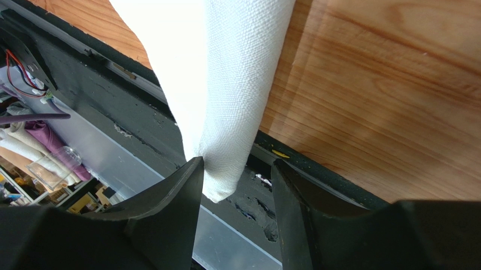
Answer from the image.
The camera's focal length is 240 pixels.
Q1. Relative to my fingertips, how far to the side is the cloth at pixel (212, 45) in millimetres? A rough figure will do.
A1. Left: 9mm.

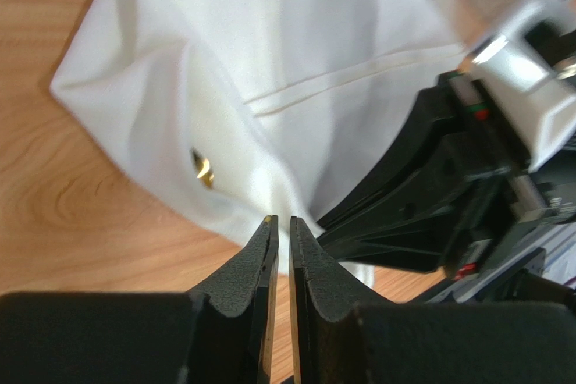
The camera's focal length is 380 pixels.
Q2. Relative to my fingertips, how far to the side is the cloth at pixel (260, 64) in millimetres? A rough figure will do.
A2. Left: 14mm.

